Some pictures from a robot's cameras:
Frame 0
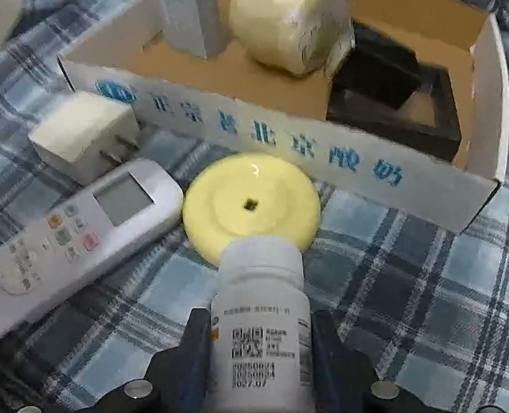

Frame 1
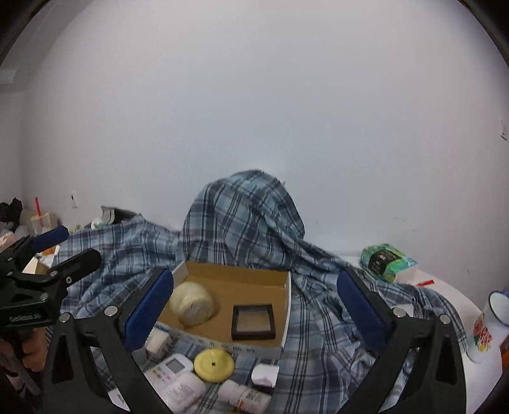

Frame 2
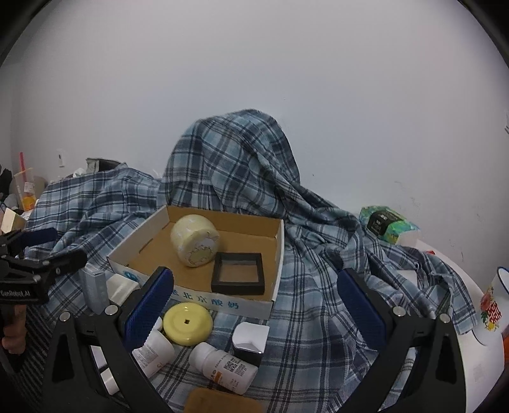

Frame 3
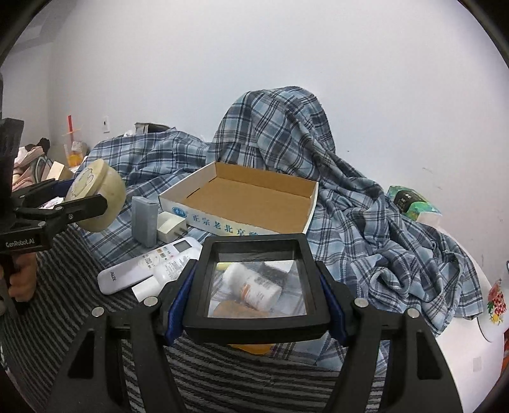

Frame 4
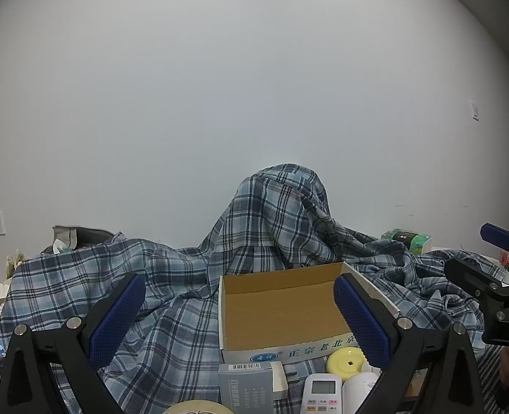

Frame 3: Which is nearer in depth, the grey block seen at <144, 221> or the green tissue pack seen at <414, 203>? The grey block.
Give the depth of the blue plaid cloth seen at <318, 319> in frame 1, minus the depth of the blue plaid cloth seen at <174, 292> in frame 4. -7.8 cm.
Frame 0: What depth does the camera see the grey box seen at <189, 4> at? 20.3 cm.
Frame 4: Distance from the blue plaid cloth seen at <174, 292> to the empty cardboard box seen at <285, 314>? 19.8 cm.
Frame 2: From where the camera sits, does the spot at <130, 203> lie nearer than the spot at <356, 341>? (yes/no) No.
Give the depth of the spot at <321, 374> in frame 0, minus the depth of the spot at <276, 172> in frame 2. -23.1 cm.
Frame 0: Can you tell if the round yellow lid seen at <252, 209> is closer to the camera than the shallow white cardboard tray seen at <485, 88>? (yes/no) Yes.
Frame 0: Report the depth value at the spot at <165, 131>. 19.8 cm.
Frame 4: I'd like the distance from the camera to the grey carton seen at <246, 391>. 15.0 cm.
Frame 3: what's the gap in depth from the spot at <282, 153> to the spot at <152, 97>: 20.6 cm.
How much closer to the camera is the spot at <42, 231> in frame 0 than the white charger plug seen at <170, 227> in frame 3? 12.8 cm.
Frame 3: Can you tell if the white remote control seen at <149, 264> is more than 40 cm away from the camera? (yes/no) No.
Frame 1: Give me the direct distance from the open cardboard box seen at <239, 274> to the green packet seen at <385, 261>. 33.8 cm.
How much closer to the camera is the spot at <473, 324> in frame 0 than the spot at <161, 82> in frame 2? 29.0 cm.
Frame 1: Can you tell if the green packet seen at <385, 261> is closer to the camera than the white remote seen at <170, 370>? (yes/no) No.
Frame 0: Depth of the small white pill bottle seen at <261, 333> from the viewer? 10.0 cm.
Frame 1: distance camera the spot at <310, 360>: 21.1 cm.
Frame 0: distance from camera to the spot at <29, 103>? 23.4 cm.
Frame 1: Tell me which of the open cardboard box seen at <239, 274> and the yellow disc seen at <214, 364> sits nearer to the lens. The yellow disc.
